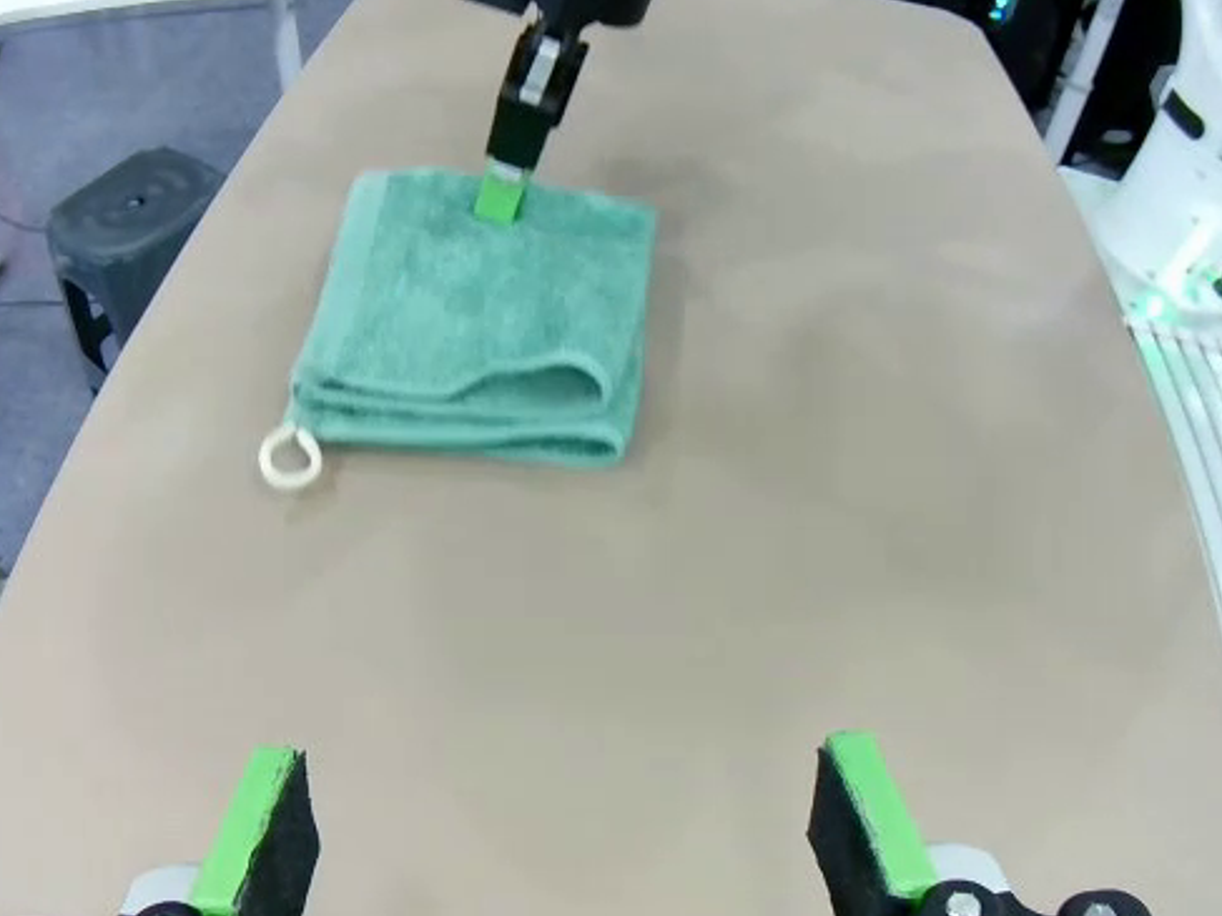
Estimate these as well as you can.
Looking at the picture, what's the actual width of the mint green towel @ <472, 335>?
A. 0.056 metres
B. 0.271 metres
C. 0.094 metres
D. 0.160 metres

D

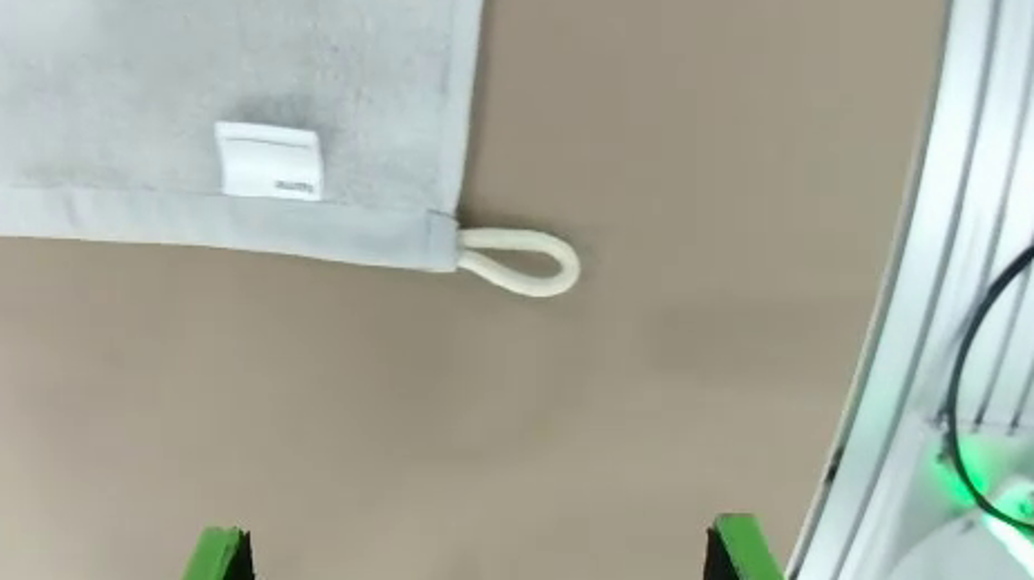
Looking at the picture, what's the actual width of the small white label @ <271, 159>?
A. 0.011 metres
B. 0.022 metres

B

